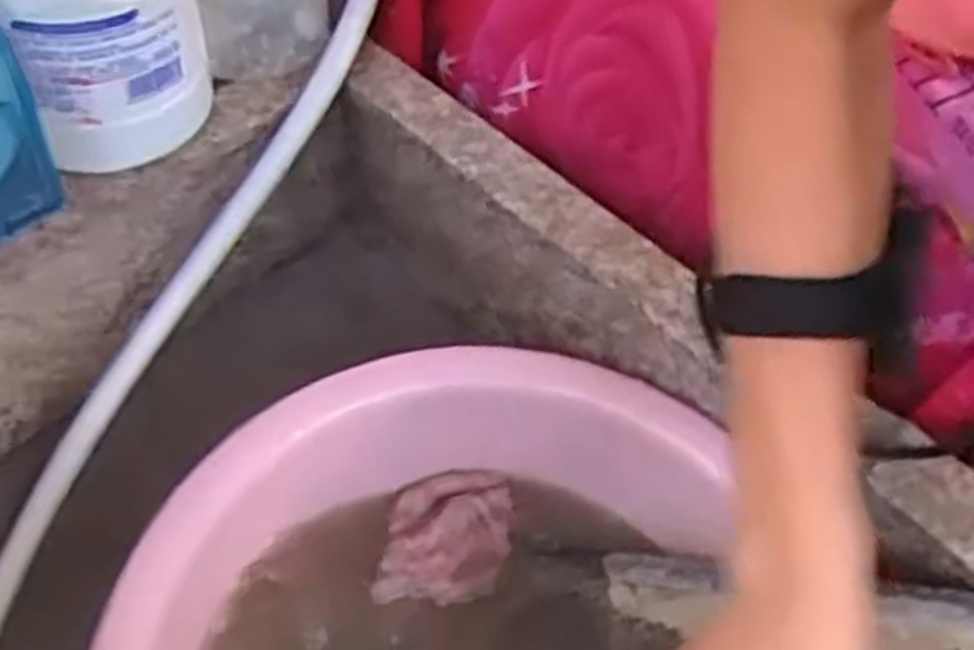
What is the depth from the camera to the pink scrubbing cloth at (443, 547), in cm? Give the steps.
Edge pixels: (384, 546), (512, 545)
True size across the line of sight ~ 6.8 cm
Size in pixels = sqrt((512 - 384)**2 + (546 - 545)**2) = 128 px
Focal length ~ 1070 px
Depth = focal length * true size / size in pixels = 1070 * 6.8 / 128 = 56.8 cm
